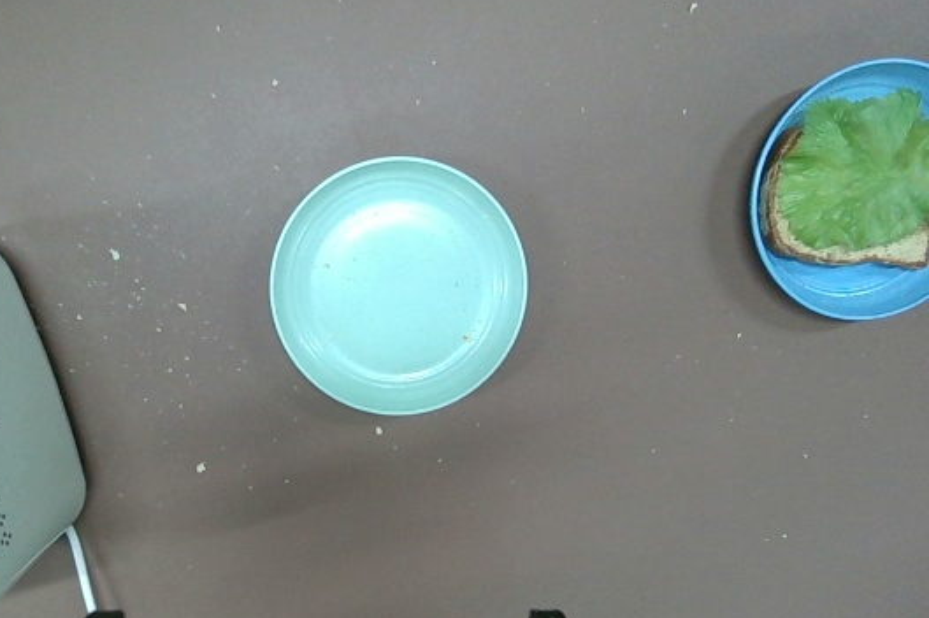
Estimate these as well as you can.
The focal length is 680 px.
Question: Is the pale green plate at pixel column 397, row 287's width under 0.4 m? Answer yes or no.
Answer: Yes.

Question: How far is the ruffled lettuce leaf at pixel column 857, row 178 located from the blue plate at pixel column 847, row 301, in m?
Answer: It's about 0.100 m.

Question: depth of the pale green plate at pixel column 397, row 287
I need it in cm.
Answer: The pale green plate at pixel column 397, row 287 sits about 54.1 cm away.

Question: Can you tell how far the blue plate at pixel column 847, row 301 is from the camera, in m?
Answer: 0.553 m, roughly.

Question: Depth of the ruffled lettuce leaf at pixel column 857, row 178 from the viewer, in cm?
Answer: It's roughly 51.5 cm from the lens.

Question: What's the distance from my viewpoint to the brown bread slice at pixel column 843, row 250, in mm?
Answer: Roughly 532 mm.

